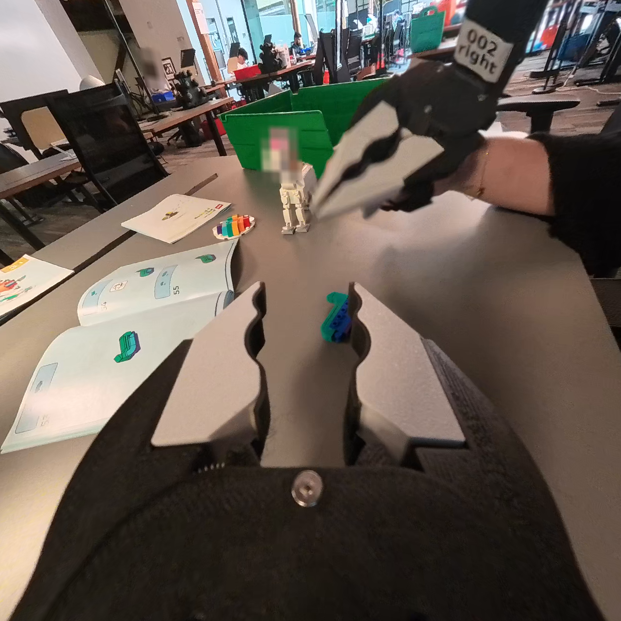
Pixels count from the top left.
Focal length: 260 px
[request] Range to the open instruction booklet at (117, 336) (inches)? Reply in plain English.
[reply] The distance from the camera to the open instruction booklet at (117, 336) is 9.3 inches.
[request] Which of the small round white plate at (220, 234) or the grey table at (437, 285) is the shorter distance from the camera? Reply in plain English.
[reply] In this photo, of the small round white plate at (220, 234) and the grey table at (437, 285), the one closer to the camera is the grey table.
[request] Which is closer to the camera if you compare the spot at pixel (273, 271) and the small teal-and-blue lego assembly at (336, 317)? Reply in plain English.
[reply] In the comparison between the spot at pixel (273, 271) and the small teal-and-blue lego assembly at (336, 317), the closer to the camera is the small teal-and-blue lego assembly at (336, 317).
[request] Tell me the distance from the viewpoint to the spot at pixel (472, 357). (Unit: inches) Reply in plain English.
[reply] The range from the camera to the spot at pixel (472, 357) is 7.2 inches.
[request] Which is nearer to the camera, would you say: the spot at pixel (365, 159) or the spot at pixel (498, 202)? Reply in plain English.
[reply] Weighing the spot at pixel (365, 159) against the spot at pixel (498, 202) for camera distance, the nearer is the spot at pixel (365, 159).
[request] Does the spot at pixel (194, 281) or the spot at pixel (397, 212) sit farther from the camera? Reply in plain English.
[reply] Comparing the spot at pixel (397, 212) and the spot at pixel (194, 281), the more distant object is the spot at pixel (397, 212).
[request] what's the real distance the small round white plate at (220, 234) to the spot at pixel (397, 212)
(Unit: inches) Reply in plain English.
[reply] A straight line from the small round white plate at (220, 234) to the spot at pixel (397, 212) would be 9.7 inches long.
